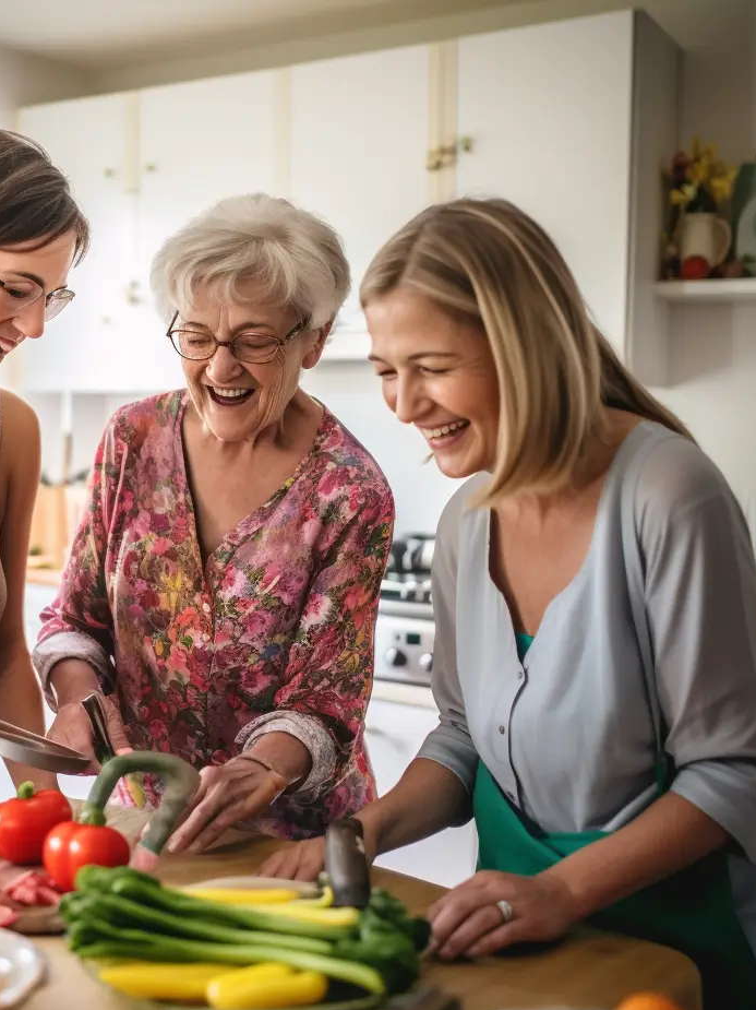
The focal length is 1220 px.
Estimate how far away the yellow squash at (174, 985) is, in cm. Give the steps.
Edge pixels: (96, 967), (230, 970)
True size ≈ 10.9 cm
Apparent size = √((230 − 96)² + (970 − 967)²) = 134 px
Distance = focal length × true size / apparent size = 1220 × 10.9 / 134 = 99.2 cm
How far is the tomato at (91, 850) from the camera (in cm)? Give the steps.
Edge pixels: (42, 857), (130, 857)
True size ≈ 8.8 cm
Apparent size = 130 − 42 = 88 px
Distance = focal length × true size / apparent size = 1220 × 8.8 / 88 = 122.0 cm
